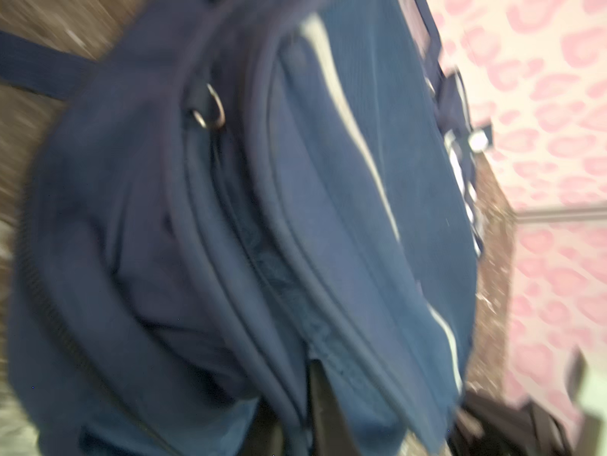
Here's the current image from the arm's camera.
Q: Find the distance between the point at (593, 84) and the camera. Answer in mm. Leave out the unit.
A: 456
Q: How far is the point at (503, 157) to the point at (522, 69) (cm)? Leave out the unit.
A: 22.8
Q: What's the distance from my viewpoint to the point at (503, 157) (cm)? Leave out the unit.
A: 64.4
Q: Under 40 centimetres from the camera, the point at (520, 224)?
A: no
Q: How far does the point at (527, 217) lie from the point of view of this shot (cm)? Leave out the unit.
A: 77.5
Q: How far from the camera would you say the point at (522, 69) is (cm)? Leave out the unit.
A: 46.7
